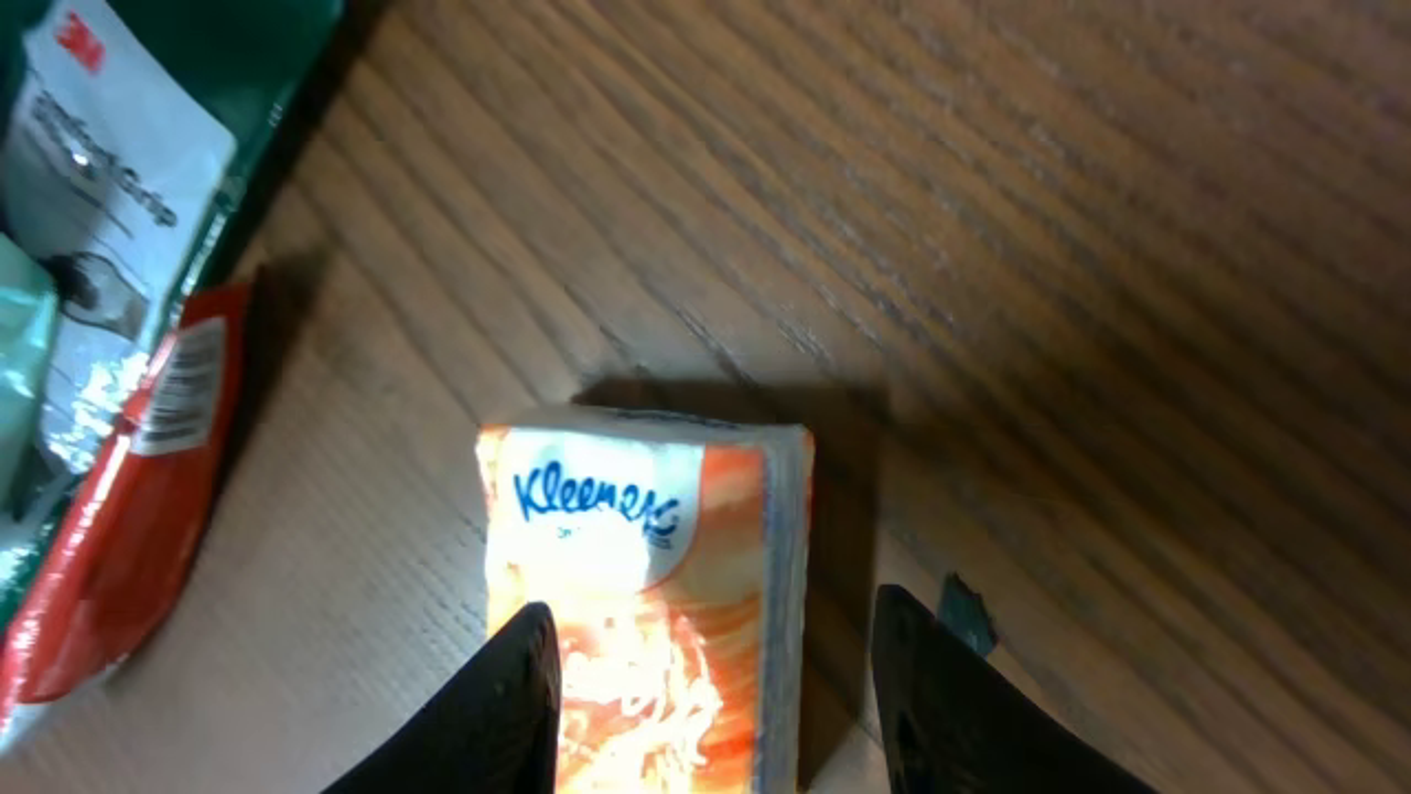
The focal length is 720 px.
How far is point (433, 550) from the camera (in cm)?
16.0
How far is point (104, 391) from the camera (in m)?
0.183
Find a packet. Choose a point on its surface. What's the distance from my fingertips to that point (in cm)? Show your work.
Where the fingertips would meet: pixel (697, 656), depth ~ 9.5 cm
Packet: pixel (649, 503), depth ~ 10.5 cm
Forward = object depth - fingertip depth = 10.5 - 9.5 = 1.0 cm
Right of the fingertips ~ -0.7 cm
Down from the fingertips ~ -1.9 cm
Distance = sqrt(forward**2 + right**2 + down**2) = sqrt(1.0**2 + (-0.7)**2 + (-1.9)**2) = 2.3 cm
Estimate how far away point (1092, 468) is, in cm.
11.3
